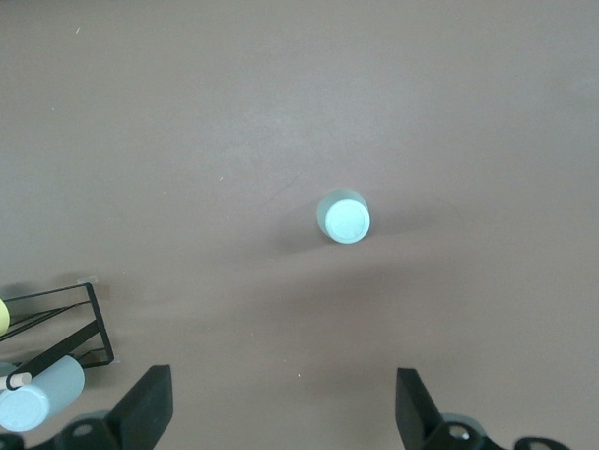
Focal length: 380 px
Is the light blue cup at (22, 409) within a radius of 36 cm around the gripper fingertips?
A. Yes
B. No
B.
